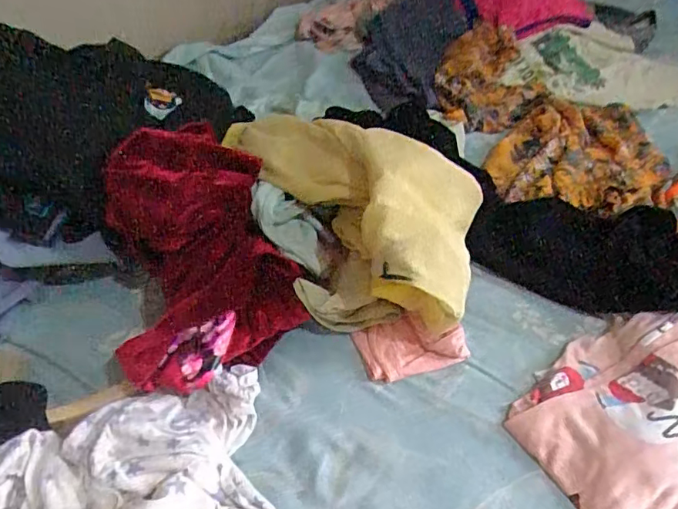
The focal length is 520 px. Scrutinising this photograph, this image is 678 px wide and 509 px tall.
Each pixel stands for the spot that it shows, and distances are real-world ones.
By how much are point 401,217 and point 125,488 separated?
0.347 metres

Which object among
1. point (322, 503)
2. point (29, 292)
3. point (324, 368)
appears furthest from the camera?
point (29, 292)

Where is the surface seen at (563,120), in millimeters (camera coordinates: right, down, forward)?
(365, -217, 846)

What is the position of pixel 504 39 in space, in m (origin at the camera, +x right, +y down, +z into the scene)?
(0.290, -0.376, 0.912)

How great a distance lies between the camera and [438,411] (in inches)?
20.72

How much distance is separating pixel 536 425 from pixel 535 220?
0.953ft

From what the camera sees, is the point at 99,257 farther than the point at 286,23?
No

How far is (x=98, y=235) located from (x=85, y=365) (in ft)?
0.480

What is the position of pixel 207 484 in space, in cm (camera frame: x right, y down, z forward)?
(-11.5, 20.2, 45.7)

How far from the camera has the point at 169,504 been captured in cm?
41.9

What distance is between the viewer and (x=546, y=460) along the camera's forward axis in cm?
47.8

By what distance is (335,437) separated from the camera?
0.508 metres

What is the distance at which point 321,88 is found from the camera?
36.35 inches

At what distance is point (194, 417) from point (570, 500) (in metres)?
0.358

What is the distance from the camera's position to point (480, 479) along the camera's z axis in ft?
1.565

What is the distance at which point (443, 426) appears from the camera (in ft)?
1.685

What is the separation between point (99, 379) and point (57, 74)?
345mm

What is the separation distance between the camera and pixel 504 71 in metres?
0.903

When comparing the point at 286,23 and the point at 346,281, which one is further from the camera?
the point at 286,23

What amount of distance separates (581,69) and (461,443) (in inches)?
28.93

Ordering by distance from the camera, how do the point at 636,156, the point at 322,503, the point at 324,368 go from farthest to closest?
the point at 636,156
the point at 324,368
the point at 322,503

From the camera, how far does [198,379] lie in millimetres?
501

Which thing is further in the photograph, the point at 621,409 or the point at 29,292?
the point at 29,292
